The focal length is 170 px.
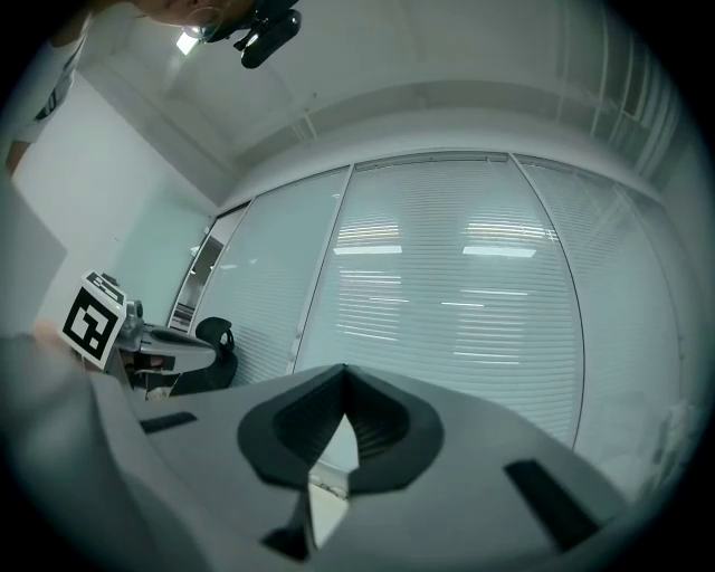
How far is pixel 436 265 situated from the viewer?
2.060 ft

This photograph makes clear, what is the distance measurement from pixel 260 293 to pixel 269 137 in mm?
2360

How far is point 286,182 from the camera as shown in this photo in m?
1.354

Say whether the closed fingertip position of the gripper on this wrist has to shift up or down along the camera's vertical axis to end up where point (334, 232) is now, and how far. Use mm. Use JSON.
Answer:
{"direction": "up", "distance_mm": 328}

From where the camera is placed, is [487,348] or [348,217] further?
[348,217]

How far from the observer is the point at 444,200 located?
0.751 m

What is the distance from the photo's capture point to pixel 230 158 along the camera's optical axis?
6.370 feet

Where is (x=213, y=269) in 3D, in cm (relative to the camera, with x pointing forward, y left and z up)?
(119.0, 122.7, 12.3)

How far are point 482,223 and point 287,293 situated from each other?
0.973 meters

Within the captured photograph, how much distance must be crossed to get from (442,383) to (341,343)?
0.380 m

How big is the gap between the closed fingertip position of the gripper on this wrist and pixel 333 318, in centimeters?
57.9

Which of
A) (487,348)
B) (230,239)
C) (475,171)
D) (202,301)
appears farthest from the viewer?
(230,239)

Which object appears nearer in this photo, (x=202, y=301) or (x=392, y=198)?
(x=392, y=198)

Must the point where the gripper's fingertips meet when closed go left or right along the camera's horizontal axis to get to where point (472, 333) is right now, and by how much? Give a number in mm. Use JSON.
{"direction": "right", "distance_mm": 388}

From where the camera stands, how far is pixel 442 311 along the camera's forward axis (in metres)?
0.550

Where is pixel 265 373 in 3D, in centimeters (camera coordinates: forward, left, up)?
(66.2, 41.9, -40.9)

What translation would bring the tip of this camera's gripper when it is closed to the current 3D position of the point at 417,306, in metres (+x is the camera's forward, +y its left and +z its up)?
(0.481, -0.224, -0.029)

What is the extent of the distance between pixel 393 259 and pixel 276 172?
1.823 meters

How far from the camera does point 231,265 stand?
110.1 cm

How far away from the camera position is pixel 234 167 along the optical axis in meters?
2.064

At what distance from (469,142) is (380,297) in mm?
1345

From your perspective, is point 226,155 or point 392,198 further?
point 226,155

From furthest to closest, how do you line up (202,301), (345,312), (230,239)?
(230,239) → (202,301) → (345,312)

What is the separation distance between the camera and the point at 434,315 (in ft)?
1.820

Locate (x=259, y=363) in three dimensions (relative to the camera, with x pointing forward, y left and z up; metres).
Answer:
(0.692, 0.461, -0.377)

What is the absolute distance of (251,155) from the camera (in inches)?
78.79

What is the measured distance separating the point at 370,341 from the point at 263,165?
109.76 inches
